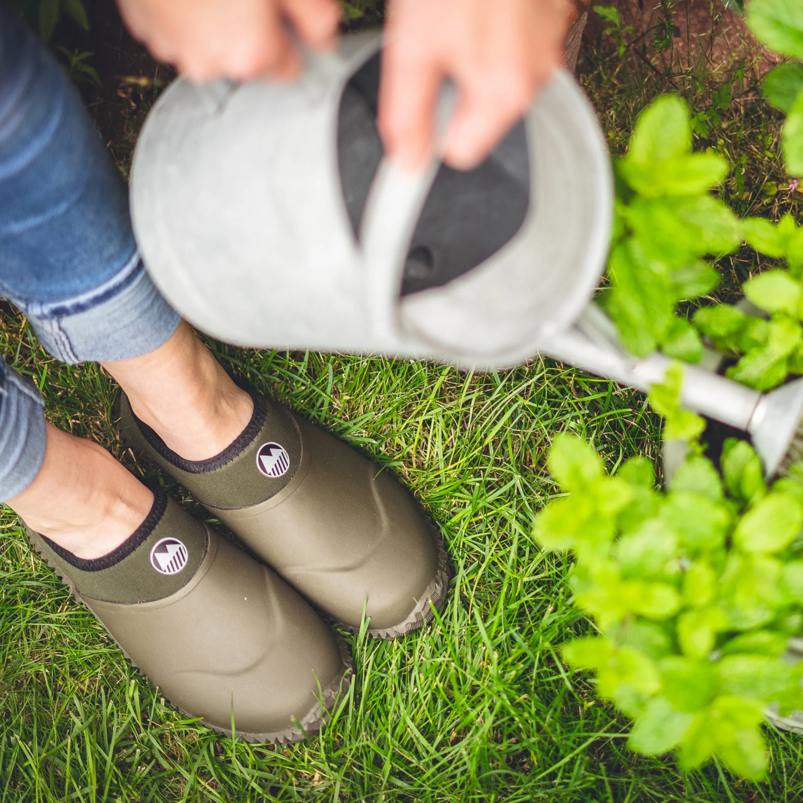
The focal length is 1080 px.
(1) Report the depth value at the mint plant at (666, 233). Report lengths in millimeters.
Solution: 600 mm
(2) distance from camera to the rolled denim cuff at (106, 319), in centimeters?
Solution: 69.4 cm
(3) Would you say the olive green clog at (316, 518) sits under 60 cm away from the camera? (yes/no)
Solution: No
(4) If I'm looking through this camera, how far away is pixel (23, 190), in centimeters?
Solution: 61.8 cm
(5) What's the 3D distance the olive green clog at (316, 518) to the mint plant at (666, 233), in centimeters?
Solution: 37.6 cm
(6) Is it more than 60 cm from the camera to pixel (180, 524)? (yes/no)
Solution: Yes
